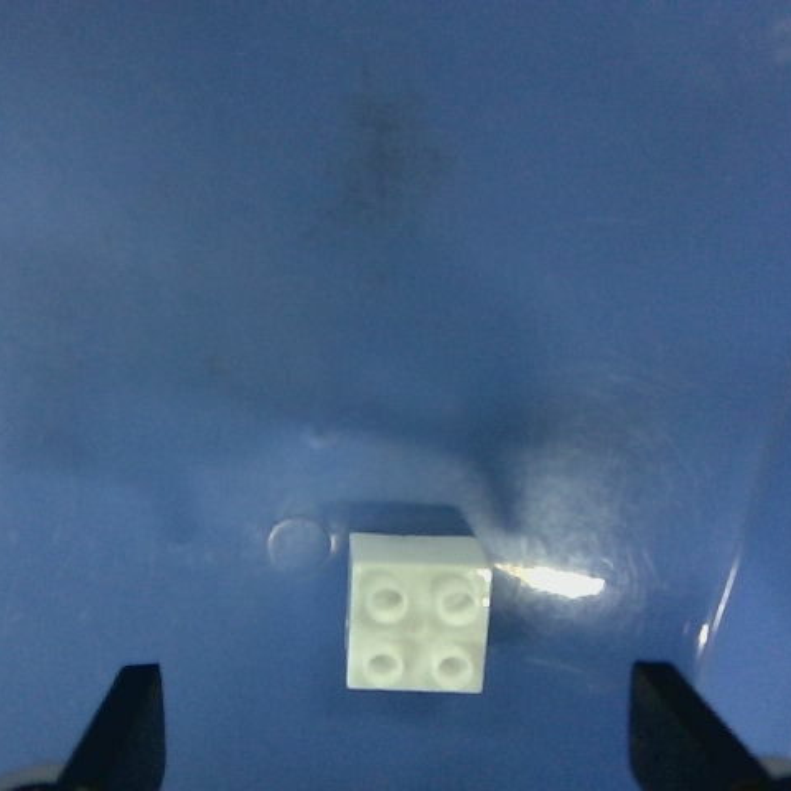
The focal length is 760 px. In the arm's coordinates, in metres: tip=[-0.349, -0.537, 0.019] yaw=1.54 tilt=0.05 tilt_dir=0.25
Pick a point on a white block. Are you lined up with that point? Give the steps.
White block: at (416, 615)
Spot straight below the gripper: (394, 642)
Error right in the picture ≈ 0.006 m
Error up in the picture ≈ 0.005 m
Picture right, in the arm's axes = (cos(yaw), sin(yaw)) = (cos(1.54), sin(1.54)) = (0.031, 1.000)
Picture up, in the arm's axes = (-sin(yaw), cos(yaw)) = (-1.000, 0.031)
Move = error right × picture right + error up × picture up = 0.006 × (0.031, 1.000) + 0.005 × (-1.000, 0.031) = (-0.005, 0.006) m
Target = tip + move = (-0.349, -0.537) + (-0.005, 0.006) = (-0.354, -0.531) m
Distance to move = √((-0.005)² + 0.006²) = 0.008 m
Lined up (within 0.02 m)? 0.008 < 0.02, so yes
